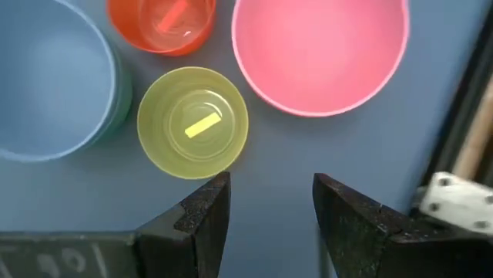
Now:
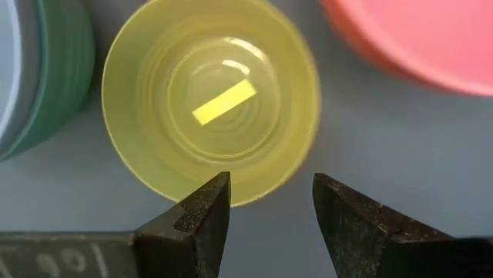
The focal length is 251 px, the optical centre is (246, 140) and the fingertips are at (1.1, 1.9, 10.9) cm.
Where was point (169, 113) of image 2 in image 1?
[169, 130]
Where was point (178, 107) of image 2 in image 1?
[175, 127]
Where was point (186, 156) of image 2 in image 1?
[179, 156]
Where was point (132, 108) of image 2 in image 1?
[151, 125]
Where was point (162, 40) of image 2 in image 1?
[170, 91]
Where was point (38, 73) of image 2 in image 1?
[115, 108]
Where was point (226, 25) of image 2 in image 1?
[205, 83]
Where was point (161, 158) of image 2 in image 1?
[164, 155]
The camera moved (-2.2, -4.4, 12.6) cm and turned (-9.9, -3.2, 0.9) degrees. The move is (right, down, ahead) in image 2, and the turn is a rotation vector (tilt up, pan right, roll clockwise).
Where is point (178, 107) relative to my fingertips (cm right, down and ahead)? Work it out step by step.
Match in image 1: (175, 127)
Lens distortion: small
With the camera's turn undone = (175, 127) rotated by (9.9, 3.2, -0.9) degrees = (188, 84)
Parallax in y = 84 − 107 = -23 px
Pixels from centre = 84 − 140 = -56 px
Depth = (focal length × move down − pixels from centre × move ahead) ÷ parallax = (251 × (-4.4) − (-56) × 12.6) ÷ (-23) = (-1104.4 − (-705.6)) ÷ (-23) = -398.8 ÷ (-23) = 17.3 cm
Right of the camera = (x − centre x) × depth ÷ focal length = (178 − 246) × 17.3 ÷ 251 = -4.7 cm
Down from the camera = (y − centre y) × depth ÷ focal length = (107 − 140) × 17.3 ÷ 251 = -2.3 cm
Offset = (right, down, depth) − fingertips = (-4.7, -2.3, 17.3) − (1.1, 1.9, 10.9) = (-5.8, -4.2, 6.4) cm
Between the fingers? no
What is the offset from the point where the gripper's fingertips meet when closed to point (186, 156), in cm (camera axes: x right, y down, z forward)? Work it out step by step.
Match in image 1: (179, 156)
Lens distortion: small
With the camera's turn undone = (179, 156) rotated by (9.9, 3.2, -0.9) degrees = (194, 114)
Parallax in y = 114 − 156 = -42 px
Pixels from centre = 114 − 140 = -26 px
Depth = (focal length × move down − pixels from centre × move ahead) ÷ parallax = (251 × (-4.4) − (-26) × 12.6) ÷ (-42) = (-1104.4 − (-327.6)) ÷ (-42) = -776.8 ÷ (-42) = 18.5 cm
Right of the camera = (x − centre x) × depth ÷ focal length = (186 − 246) × 18.5 ÷ 251 = -4.4 cm
Down from the camera = (y − centre y) × depth ÷ focal length = (156 − 140) × 18.5 ÷ 251 = 1.2 cm
Offset = (right, down, depth) − fingertips = (-4.4, 1.2, 18.5) − (1.1, 1.9, 10.9) = (-5.5, -0.7, 7.6) cm
Between the fingers? no
